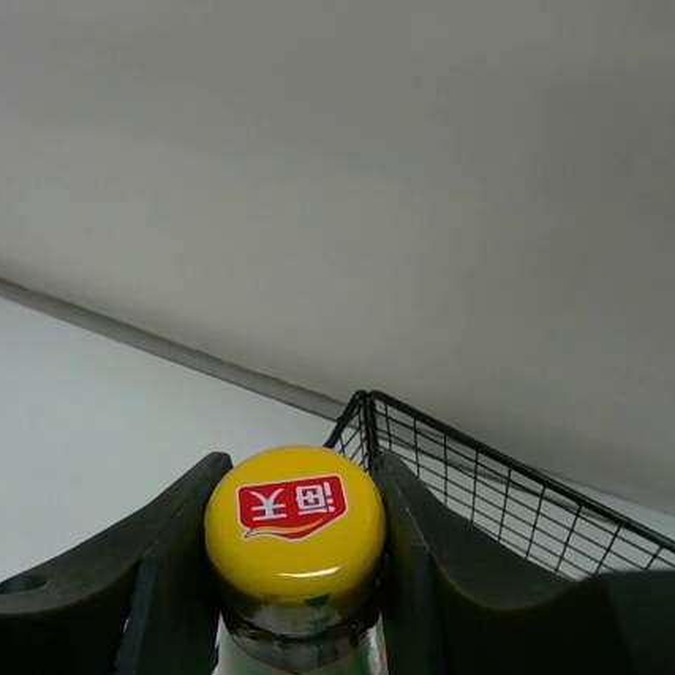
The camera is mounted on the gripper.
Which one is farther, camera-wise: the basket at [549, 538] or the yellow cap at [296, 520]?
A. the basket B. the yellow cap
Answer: A
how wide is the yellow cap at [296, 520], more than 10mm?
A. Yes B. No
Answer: A
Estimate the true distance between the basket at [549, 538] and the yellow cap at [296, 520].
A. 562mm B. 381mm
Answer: B
